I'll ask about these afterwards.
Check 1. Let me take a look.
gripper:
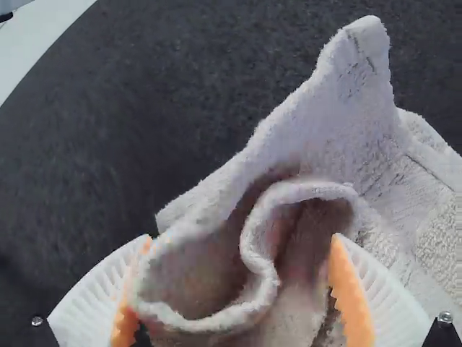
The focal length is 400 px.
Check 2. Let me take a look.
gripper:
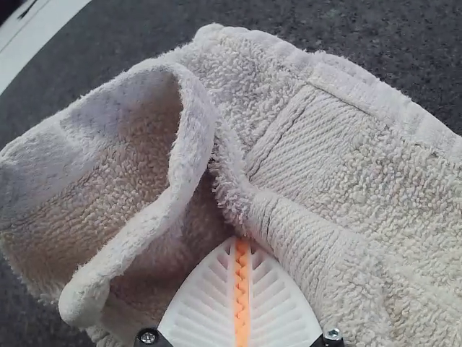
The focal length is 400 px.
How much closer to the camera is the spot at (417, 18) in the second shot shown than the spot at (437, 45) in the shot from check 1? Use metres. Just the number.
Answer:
0.026
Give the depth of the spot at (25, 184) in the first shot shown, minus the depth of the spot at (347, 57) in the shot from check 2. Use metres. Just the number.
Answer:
0.101
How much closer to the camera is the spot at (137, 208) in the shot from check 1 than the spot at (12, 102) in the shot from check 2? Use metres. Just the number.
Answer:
0.072
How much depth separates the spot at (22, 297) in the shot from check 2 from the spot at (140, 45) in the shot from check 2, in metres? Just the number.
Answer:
0.049
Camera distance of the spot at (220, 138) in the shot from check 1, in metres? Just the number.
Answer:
0.202
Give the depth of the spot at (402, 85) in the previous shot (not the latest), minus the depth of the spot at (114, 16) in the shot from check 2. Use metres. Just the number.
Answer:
-0.091
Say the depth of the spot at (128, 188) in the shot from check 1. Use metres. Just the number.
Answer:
0.214
